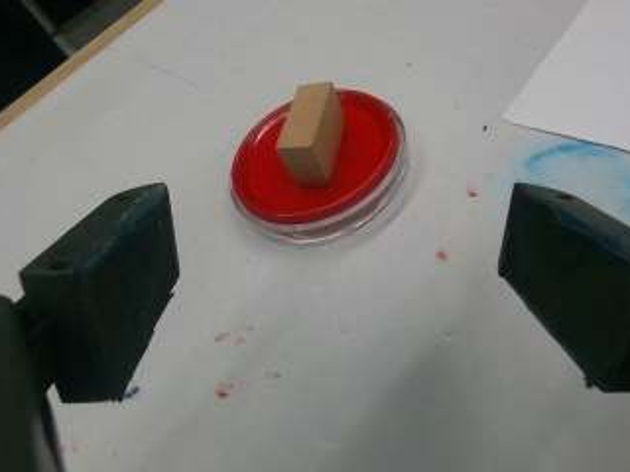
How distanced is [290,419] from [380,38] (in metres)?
0.20

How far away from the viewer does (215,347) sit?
163 millimetres

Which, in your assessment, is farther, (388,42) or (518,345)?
(388,42)

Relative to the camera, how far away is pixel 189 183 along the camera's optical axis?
22.5 centimetres

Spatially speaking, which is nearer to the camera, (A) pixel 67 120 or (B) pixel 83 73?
(A) pixel 67 120

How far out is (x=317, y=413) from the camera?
0.14 meters

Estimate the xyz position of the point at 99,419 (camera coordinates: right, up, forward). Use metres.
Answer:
(-0.082, -0.070, 0.162)

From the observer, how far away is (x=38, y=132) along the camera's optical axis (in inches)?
12.66

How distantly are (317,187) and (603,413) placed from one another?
0.388ft

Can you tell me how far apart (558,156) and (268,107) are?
0.487 feet

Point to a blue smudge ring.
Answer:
[601, 181]

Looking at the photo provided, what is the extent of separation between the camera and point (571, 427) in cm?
11.2

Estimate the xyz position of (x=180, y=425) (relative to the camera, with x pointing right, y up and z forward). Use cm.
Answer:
(-4.7, -6.7, 15.0)

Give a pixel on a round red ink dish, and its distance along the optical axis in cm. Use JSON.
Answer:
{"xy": [367, 181], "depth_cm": 16.6}

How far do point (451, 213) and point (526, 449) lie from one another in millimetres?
82

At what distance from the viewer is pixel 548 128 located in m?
0.17

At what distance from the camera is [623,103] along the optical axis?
0.534ft

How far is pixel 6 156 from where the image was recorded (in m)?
0.32

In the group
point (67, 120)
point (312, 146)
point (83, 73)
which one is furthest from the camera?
point (83, 73)

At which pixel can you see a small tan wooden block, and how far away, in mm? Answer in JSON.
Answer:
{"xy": [312, 134], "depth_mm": 156}
